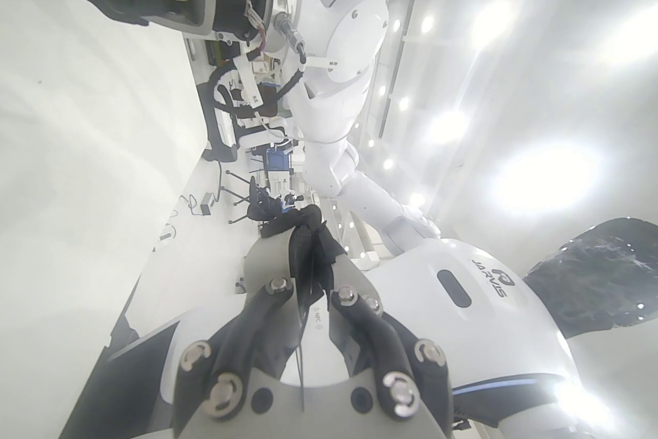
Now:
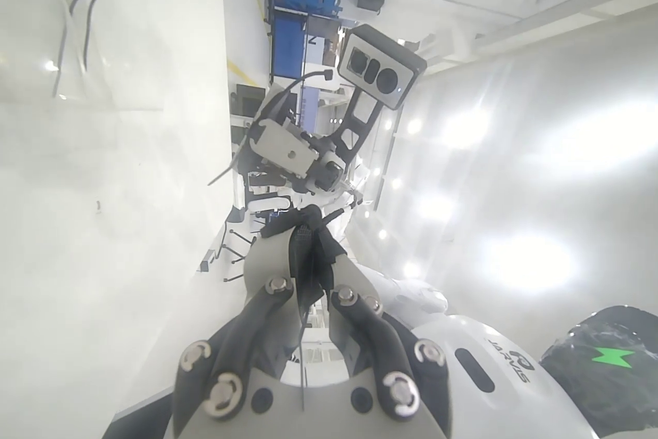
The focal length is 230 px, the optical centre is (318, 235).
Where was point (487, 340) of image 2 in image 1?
[471, 260]
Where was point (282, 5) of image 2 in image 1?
out of view
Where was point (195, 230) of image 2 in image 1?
[159, 168]
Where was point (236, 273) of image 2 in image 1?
[240, 214]
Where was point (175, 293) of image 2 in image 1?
[148, 236]
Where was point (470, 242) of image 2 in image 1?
[480, 166]
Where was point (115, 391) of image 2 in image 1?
[98, 327]
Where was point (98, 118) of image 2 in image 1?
out of view
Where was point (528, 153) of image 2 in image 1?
[562, 48]
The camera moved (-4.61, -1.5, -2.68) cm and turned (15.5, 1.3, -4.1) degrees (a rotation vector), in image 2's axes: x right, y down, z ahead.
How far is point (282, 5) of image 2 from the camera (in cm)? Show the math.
In image 1: out of view, so can't triangulate
Depth ≈ 416.5 cm
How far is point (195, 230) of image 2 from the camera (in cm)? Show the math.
In image 1: (159, 168)
Lens distortion: small
Corrected for the turn = (159, 168) rotated by (-15.5, -1.3, 4.1) degrees = (162, 221)
Shift in x = 162 - 195 = -33 px
Pixels from centre = 162 - 318 = -156 px
Depth = (focal length * move right - pixels from centre * move ahead) / shift = (230 * (-4.61) - (-156) * (-2.68)) / (-33) = (-1060.3 - 418.08) / (-33) = -1478.38 / (-33) = 44.8 cm
